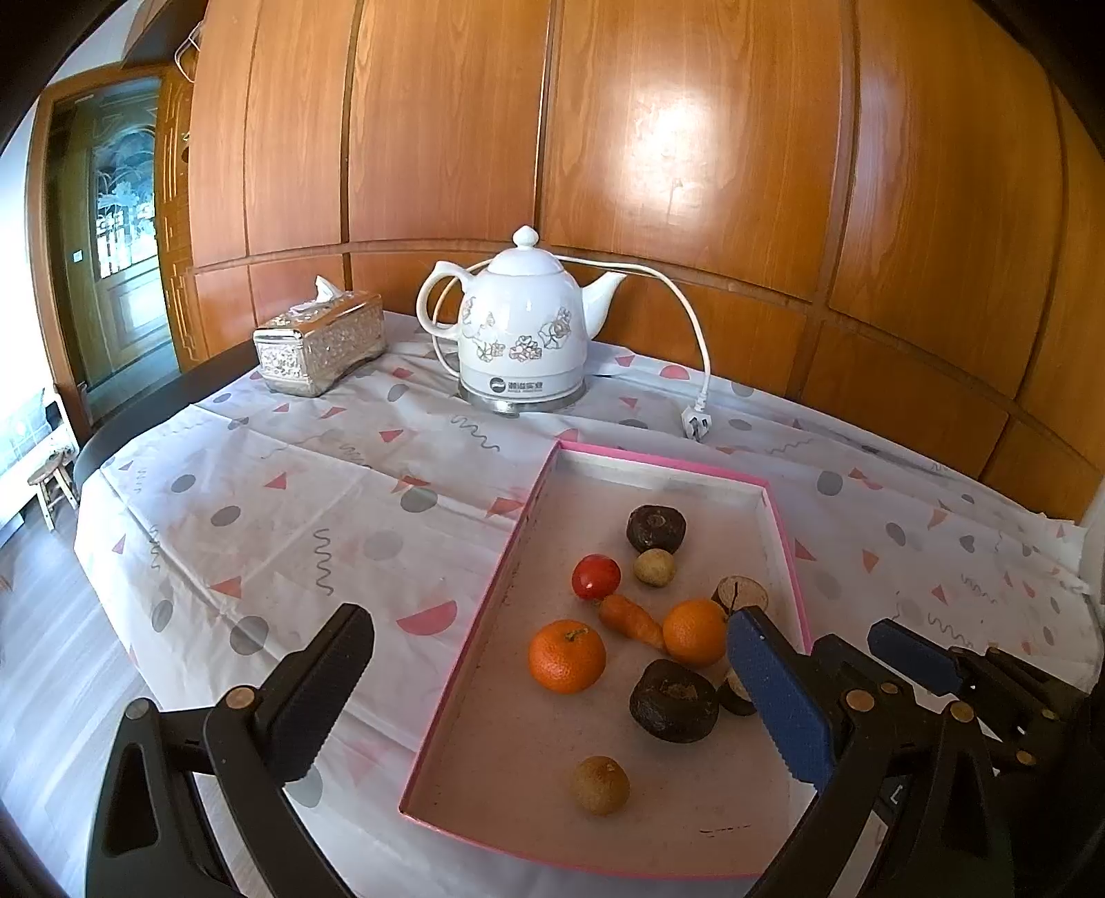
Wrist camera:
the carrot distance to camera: 22.8 centimeters
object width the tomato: 2.9 centimeters
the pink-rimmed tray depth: 15.0 centimeters
